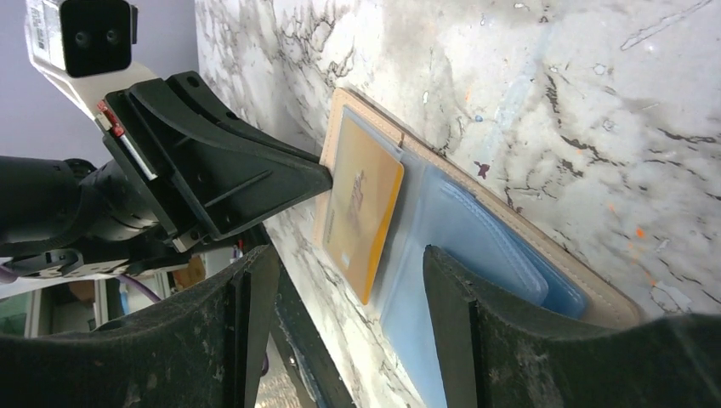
Let me know whether the point at (510, 177) is farther from the camera than 5.6 cm.
Options: No | Yes
Yes
the point at (431, 124) or the point at (455, 324) nearer to camera
Options: the point at (431, 124) | the point at (455, 324)
the point at (455, 324)
What distance separates the point at (431, 124) from the point at (160, 21)?
Options: 111.6 cm | 224.0 cm | 55.6 cm | 449.7 cm
55.6 cm
